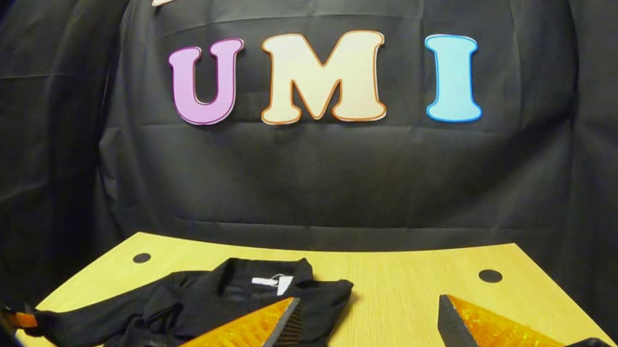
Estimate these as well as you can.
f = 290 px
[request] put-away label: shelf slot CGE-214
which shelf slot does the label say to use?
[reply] CGE-214
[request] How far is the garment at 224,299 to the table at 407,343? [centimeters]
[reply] ~33.1 centimetres
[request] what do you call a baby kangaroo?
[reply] a joey
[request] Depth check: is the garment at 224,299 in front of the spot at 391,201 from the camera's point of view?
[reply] yes
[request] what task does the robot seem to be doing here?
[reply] handling or folding a garment
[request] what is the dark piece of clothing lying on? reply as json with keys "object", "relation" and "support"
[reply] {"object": "dark piece of clothing", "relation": "on", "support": "table"}
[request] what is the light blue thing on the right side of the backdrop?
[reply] a letter i
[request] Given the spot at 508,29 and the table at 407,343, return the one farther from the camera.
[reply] the spot at 508,29
